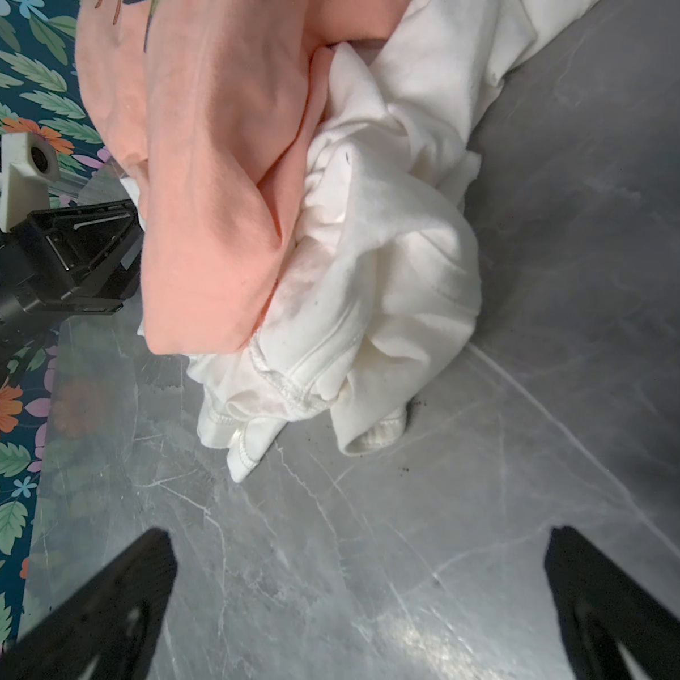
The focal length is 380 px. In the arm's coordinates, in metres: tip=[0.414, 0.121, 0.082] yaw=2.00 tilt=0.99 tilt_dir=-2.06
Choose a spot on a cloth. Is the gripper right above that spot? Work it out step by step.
Cloth: at (205, 107)
Spot straight below the gripper: (471, 508)
Error right in the image: about -0.033 m
Error up in the image: about 0.122 m
Image right, in the arm's axes = (cos(yaw), sin(yaw)) = (cos(2.00), sin(2.00)) = (-0.416, 0.909)
Image up, in the arm's axes = (-sin(yaw), cos(yaw)) = (-0.909, -0.416)
Move = error right * image right + error up * image up = -0.033 * (-0.416, 0.909) + 0.122 * (-0.909, -0.416) = (-0.097, -0.081) m
Goal = tip + move = (0.414, 0.121) + (-0.097, -0.081) = (0.317, 0.040) m
Distance to move = sqrt((-0.097)^2 + (-0.081)^2) = 0.126 m
Lined up (within 0.02 m)? 0.126 >= 0.02, so no
